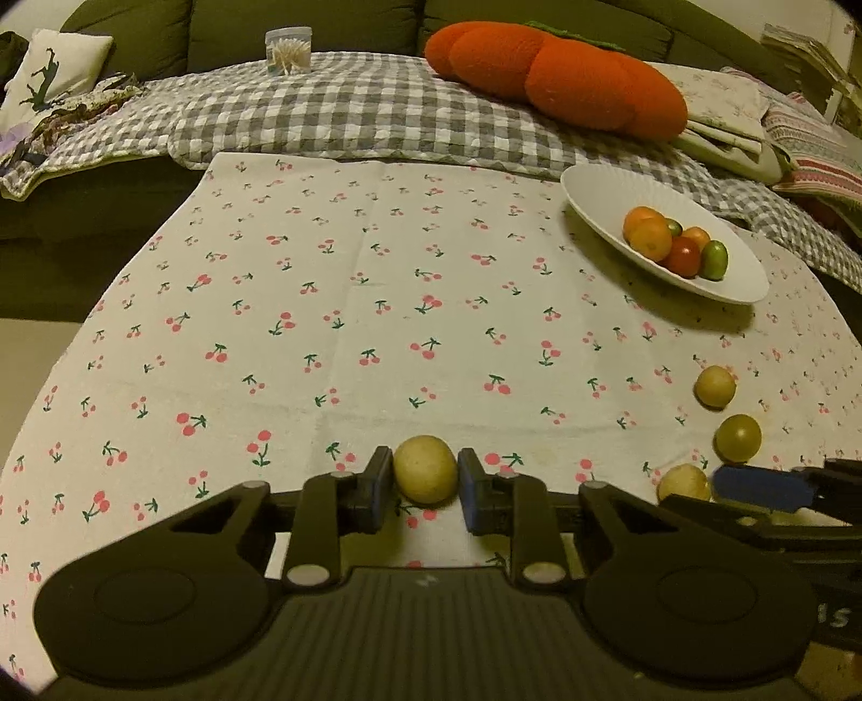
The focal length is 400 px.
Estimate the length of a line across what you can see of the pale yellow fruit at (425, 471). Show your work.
Real size ≈ 2.9 cm
Opposite edges: (425, 434), (425, 508)
Size in the image = 508 - 434 = 74 px
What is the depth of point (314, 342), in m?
0.212
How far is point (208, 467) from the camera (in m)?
0.158
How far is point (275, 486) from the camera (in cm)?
15.7
